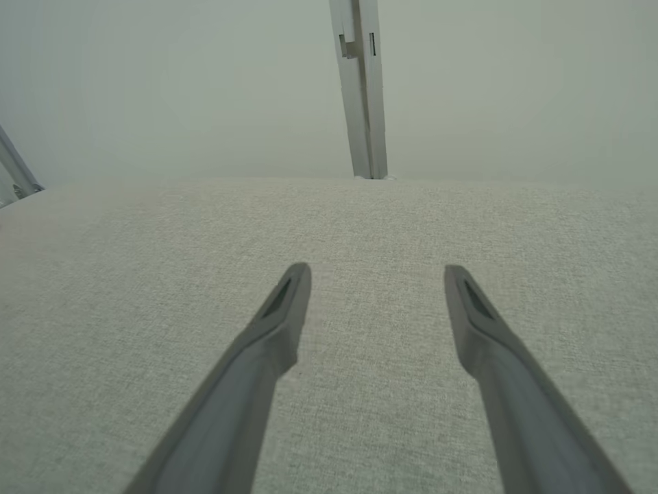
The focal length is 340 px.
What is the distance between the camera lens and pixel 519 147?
588 mm

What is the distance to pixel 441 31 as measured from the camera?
0.527m

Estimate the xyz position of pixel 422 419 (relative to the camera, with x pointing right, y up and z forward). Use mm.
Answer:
(46, -85, 163)

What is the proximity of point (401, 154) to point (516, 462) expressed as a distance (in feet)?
2.169

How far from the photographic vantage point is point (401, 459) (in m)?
0.152

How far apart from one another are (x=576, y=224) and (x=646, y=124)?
43.4cm

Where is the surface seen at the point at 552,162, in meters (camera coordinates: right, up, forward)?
(0.412, 0.157, 0.582)

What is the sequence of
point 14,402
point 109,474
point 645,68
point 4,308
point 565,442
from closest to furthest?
1. point 565,442
2. point 109,474
3. point 14,402
4. point 4,308
5. point 645,68

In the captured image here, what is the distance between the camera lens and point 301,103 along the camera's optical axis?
670 millimetres

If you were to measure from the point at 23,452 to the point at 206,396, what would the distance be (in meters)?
0.211

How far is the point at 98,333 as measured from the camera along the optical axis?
0.254 metres

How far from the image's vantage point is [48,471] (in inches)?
7.24

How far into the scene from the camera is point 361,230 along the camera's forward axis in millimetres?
303

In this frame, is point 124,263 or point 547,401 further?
point 124,263

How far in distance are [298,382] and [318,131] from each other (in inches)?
23.26

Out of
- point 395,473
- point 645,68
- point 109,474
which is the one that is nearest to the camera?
point 395,473

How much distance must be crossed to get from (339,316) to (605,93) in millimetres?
597

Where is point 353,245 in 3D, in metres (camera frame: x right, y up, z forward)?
(0.021, 0.001, 0.284)

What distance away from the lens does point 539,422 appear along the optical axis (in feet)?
0.191

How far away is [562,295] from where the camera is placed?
0.207 m

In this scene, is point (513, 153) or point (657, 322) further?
point (513, 153)

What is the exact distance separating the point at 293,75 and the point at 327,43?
0.291ft

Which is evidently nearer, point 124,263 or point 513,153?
point 124,263
